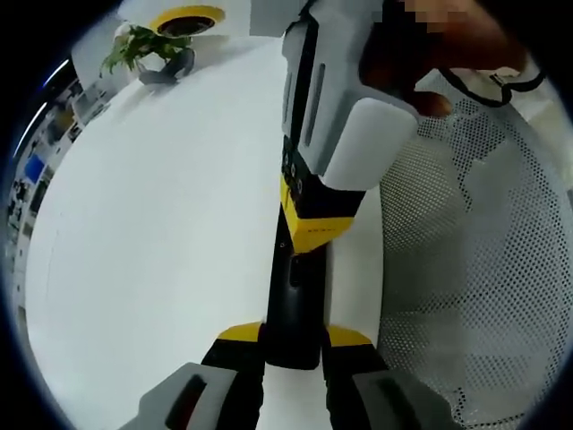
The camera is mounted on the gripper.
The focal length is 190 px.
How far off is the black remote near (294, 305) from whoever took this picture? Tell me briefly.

About 123 millimetres from the camera.

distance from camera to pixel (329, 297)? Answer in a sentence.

It's roughly 137 millimetres from the lens.

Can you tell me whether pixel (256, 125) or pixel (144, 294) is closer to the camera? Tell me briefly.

Pixel (144, 294), it seems.

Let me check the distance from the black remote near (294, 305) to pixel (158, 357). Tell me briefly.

approx 140 millimetres

